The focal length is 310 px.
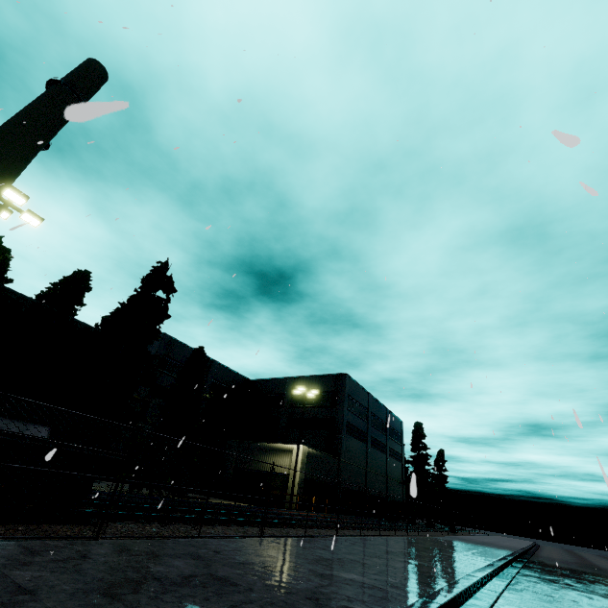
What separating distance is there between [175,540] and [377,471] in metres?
42.5

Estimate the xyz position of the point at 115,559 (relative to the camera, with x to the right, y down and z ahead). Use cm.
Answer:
(-287, 394, 465)

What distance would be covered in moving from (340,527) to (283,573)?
40.5 ft

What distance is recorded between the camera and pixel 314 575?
5.55 metres

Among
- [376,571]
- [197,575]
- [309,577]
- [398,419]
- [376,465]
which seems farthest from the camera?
[398,419]

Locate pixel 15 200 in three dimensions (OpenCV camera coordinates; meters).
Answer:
(-11.69, -4.09, 12.61)

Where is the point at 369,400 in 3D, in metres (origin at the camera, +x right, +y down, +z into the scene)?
(9.46, 14.27, 44.02)

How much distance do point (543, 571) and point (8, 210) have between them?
2952 centimetres

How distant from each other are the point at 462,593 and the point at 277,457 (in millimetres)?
25385

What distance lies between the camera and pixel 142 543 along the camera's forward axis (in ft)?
19.6

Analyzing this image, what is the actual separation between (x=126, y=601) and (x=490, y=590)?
9.19m

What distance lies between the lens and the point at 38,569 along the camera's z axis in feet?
12.4

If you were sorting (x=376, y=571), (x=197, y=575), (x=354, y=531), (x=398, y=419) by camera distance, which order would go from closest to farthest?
(x=197, y=575) < (x=376, y=571) < (x=354, y=531) < (x=398, y=419)

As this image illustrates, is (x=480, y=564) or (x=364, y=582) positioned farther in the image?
(x=480, y=564)

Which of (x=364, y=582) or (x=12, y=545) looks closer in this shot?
(x=12, y=545)

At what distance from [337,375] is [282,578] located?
35.4 meters

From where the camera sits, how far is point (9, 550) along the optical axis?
4270 mm

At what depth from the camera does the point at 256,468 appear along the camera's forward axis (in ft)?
97.4

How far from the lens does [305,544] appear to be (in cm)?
912

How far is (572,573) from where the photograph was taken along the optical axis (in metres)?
15.3

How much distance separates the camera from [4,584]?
3.19m

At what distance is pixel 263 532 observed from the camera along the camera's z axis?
32.1ft

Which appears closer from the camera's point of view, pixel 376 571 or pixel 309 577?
pixel 309 577
